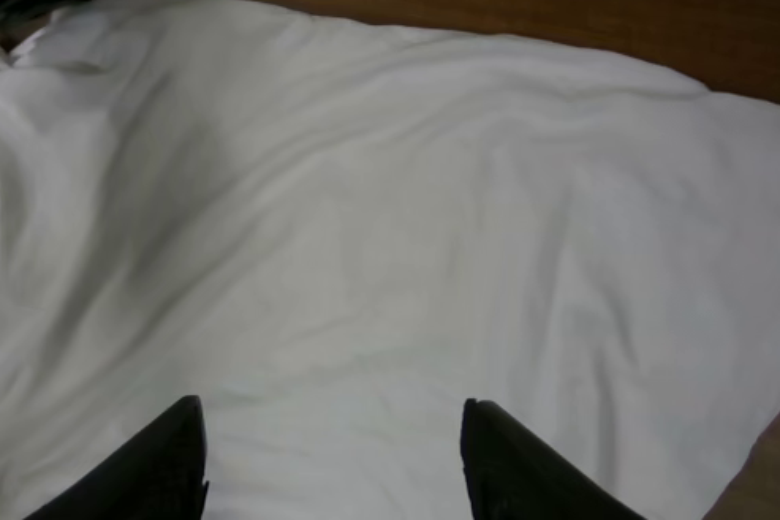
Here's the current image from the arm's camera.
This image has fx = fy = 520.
> After going 0.45 metres forward, am I still short of the white cloth at <340, 225>?
A. Yes
B. No
B
> Work out how far left or right the white cloth at <340, 225> is from the claw. [metres]
Left 0.004 metres
